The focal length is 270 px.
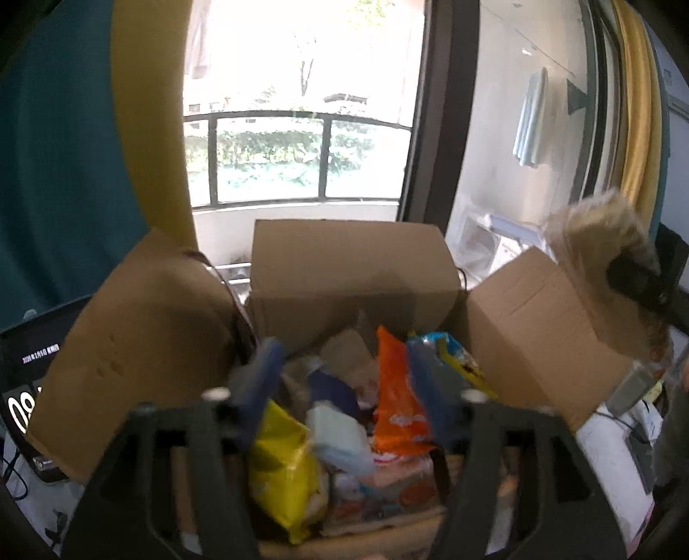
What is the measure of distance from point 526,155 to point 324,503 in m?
1.746

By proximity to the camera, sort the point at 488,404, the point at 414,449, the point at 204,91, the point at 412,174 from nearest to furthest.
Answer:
the point at 488,404 → the point at 414,449 → the point at 412,174 → the point at 204,91

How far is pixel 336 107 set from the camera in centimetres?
155.6

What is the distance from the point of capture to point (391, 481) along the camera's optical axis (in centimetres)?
16.3

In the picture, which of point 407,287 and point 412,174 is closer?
point 407,287

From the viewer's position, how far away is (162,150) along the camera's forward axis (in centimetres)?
14.5

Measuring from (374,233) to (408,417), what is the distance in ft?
0.768

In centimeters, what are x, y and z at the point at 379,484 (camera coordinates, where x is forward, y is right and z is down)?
(16.1, 3.0, 16.5)

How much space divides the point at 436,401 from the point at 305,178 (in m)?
1.852

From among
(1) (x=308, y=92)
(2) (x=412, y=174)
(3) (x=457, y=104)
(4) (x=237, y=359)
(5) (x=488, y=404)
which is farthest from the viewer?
(1) (x=308, y=92)

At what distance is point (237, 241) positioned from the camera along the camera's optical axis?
172.8cm

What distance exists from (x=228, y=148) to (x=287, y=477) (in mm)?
1749

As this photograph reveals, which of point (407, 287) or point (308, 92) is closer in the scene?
point (407, 287)

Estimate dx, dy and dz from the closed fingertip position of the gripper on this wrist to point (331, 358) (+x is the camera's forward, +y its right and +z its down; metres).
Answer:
(0.123, -0.011, 0.045)

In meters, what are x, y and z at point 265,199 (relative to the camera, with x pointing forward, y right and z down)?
(1.715, -0.533, -0.546)

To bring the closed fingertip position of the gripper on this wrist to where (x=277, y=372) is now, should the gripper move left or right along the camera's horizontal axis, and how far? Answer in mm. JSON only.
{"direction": "left", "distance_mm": 28}

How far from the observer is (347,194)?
1950mm

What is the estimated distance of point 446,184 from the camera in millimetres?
370

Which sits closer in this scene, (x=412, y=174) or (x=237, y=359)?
(x=237, y=359)

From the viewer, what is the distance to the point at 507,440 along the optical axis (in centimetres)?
5.7

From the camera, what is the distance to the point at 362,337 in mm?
298

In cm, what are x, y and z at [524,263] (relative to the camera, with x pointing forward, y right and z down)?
(27.6, 23.1, -1.8)

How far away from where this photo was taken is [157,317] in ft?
0.473

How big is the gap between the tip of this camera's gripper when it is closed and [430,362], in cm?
4.9

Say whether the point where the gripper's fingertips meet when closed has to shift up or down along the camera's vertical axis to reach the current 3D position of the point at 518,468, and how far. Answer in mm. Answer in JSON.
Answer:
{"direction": "down", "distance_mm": 22}

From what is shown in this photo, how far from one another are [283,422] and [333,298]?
0.490 feet

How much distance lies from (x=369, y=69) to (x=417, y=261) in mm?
1869
